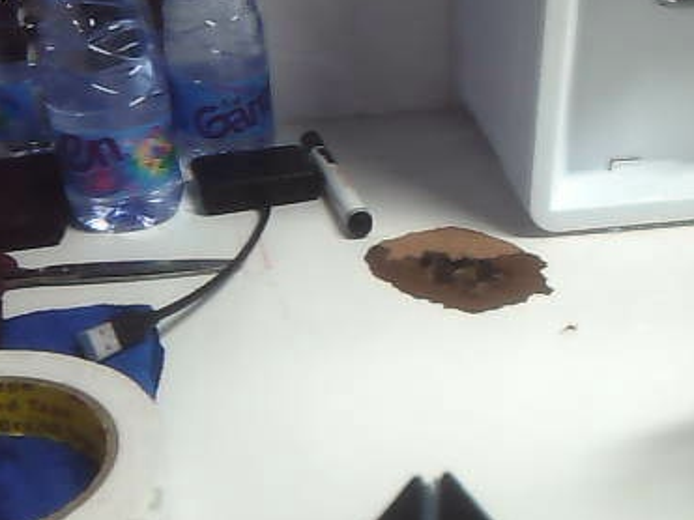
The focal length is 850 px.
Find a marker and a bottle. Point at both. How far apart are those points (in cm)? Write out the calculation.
Marker: pixel (352, 216), depth ≈ 50.0 cm
Bottle: pixel (103, 83), depth ≈ 47.6 cm
Gap across the image ≈ 15.4 cm
Depth gap = 50.0 - 47.6 = 2.4 cm
Total distance = sqrt(gap across the image^2 + depth gap^2) = sqrt(15.4^2 + 2.4^2) = 15.6 cm
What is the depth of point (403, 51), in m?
0.656
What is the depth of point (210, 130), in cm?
56.8
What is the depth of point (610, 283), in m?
0.452
